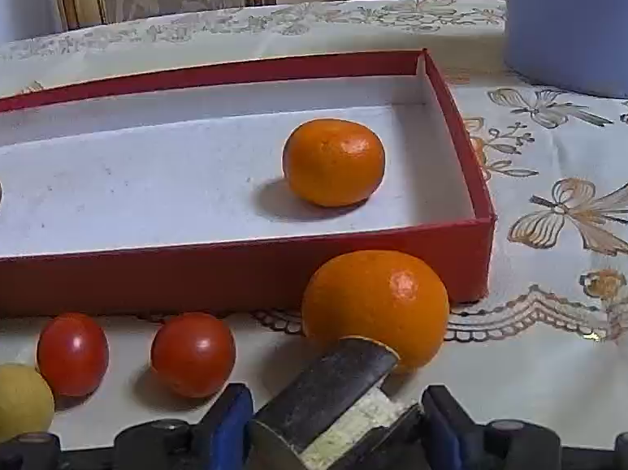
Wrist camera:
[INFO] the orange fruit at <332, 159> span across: 4.4 cm
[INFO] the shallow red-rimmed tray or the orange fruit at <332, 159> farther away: the shallow red-rimmed tray
